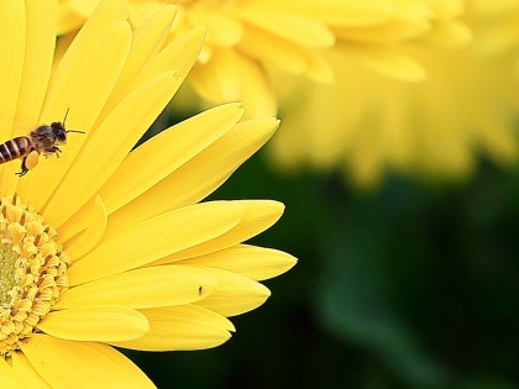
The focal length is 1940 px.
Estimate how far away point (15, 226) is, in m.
0.264
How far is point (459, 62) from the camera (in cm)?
36.8
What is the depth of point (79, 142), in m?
0.250
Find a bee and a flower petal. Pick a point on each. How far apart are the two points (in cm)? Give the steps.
Bee: at (32, 146), depth ≈ 25.0 cm
Flower petal: at (157, 238), depth ≈ 23.3 cm
Difference in the image plane ≈ 1.9 cm
Depth difference = 25.0 − 23.3 = 1.7 cm
Distance = √(difference in the image plane² + depth difference²) = √(1.9² + 1.7²) = 2.5 cm
